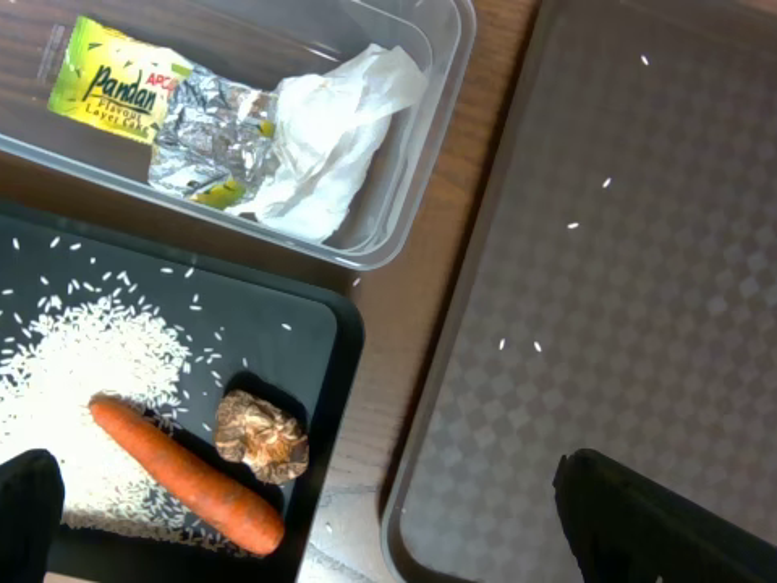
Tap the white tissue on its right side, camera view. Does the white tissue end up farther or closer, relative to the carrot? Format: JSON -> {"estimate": "closer"}
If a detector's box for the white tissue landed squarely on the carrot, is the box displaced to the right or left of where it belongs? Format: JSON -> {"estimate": "left"}
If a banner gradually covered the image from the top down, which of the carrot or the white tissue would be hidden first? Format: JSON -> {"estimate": "the white tissue"}
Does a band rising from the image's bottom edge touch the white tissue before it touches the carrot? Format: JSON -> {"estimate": "no"}
